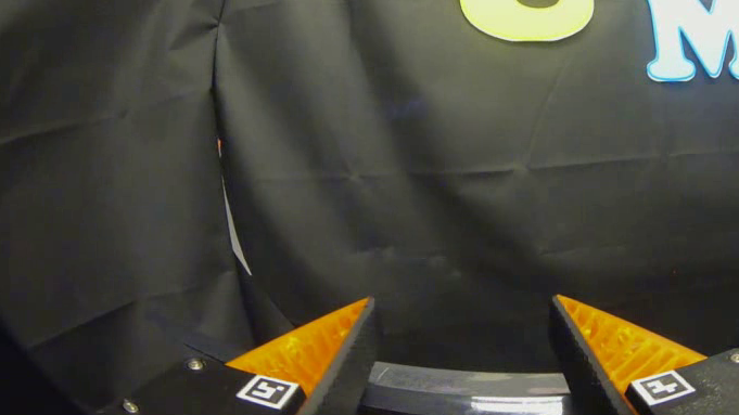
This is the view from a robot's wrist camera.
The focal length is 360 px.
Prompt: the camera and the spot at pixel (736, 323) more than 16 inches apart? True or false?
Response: true

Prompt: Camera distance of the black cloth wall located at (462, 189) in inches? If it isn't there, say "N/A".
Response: 25.4 inches

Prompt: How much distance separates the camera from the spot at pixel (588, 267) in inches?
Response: 25.1 inches

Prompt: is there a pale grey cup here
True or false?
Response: false

